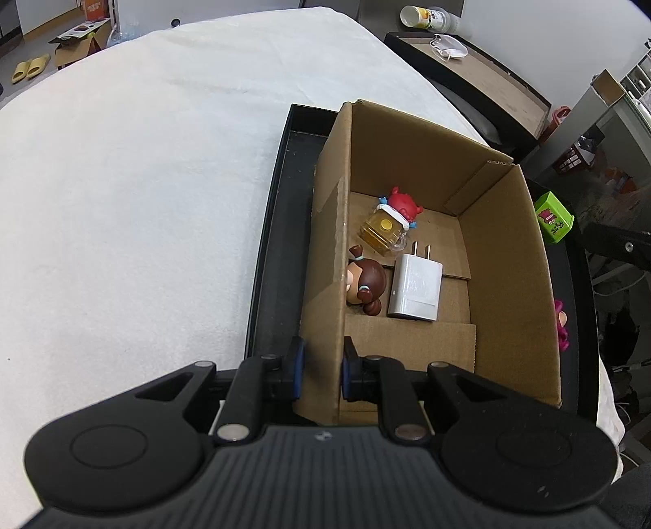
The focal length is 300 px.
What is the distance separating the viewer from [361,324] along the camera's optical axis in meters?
0.211

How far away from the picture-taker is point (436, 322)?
225 millimetres

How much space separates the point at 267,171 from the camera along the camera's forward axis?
264 millimetres

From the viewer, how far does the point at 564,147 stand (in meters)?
0.361

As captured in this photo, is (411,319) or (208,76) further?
(208,76)

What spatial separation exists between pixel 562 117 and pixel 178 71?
71.9 cm

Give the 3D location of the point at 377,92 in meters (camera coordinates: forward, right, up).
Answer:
(0.352, 0.073, 0.241)

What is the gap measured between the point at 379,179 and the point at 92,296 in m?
0.255

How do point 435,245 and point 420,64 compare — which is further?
point 420,64

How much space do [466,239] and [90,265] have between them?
335 millimetres

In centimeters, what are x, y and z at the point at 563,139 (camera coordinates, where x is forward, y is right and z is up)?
(34.9, 40.1, 22.1)

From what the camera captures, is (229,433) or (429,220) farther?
(429,220)

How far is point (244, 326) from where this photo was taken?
0.688 ft

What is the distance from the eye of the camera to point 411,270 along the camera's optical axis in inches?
8.65

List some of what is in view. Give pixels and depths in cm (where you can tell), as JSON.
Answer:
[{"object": "cardboard box", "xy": [407, 252]}, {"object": "pink toy", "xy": [560, 324]}, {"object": "brown-haired figurine", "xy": [363, 285], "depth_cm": 20.6}]

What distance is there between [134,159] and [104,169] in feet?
0.109

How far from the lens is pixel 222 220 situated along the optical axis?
0.236 meters

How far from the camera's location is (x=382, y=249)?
233 mm
